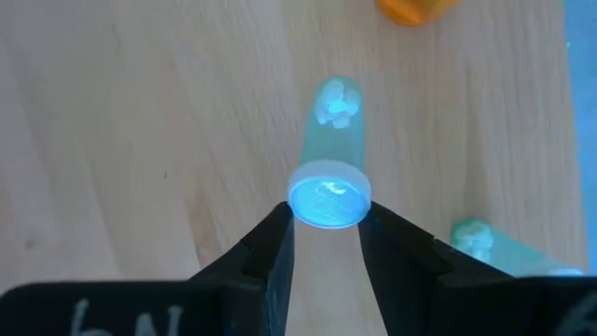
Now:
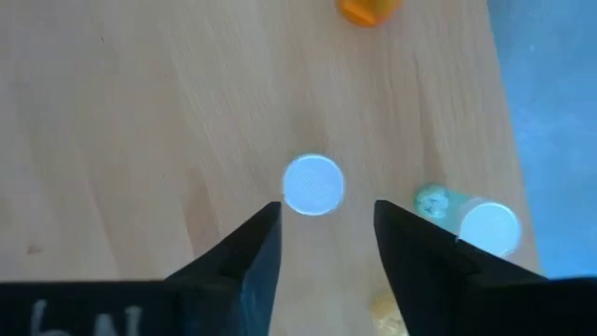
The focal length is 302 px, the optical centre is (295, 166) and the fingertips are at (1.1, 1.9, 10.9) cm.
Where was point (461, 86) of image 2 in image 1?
[520, 101]
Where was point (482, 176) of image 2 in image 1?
[536, 213]
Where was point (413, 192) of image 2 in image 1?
[451, 227]
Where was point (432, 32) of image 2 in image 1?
[490, 34]
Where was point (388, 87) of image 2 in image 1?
[430, 98]
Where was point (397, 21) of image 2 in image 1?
[448, 19]
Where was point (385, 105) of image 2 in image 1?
[425, 120]
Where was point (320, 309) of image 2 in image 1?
out of view
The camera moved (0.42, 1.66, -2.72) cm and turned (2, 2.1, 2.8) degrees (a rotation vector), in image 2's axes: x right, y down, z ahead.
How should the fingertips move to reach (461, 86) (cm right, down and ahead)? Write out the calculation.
Match in image 1: (520, 101)
Lens distortion: small
Corrected for the turn = (520, 101) rotated by (-2, -2.1, -2.8) degrees = (499, 103)
Parallax in x = 499 - 461 = 38 px
Pixels from centre = 499 - 295 = 204 px
Depth = (focal length × move right - pixels from centre × move ahead) / parallax = (302 × 0.42 - 204 × (-2.72)) / 38 = (126.84 - (-554.88)) / 38 = 681.72 / 38 = 17.9 cm
Right of the camera = (x - centre x) × depth / focal length = (461 - 295) × 17.9 / 302 = 9.8 cm
Down from the camera = (y - centre y) × depth / focal length = (86 - 166) × 17.9 / 302 = -4.7 cm
From the fingertips = (right, down, depth) - fingertips = (9.8, -4.7, 17.9) - (1.1, 1.9, 10.9) = (8.7, -6.6, 7.0) cm
Between the fingers? no
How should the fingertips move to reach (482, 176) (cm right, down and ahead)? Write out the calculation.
Match in image 1: (536, 213)
Lens distortion: small
Corrected for the turn = (536, 213) rotated by (-2, -2.1, -2.8) degrees = (522, 211)
Parallax in x = 522 - 482 = 40 px
Pixels from centre = 522 - 295 = 227 px
Depth = (focal length × move right - pixels from centre × move ahead) / parallax = (302 × 0.42 - 227 × (-2.72)) / 40 = (126.84 - (-617.44)) / 40 = 744.28 / 40 = 18.6 cm
Right of the camera ≈ 11.7 cm
Down from the camera ≈ 0.7 cm
From the fingertips = (right, down, depth) - fingertips = (11.7, 0.7, 18.6) - (1.1, 1.9, 10.9) = (10.6, -1.2, 7.7) cm
Between the fingers? no
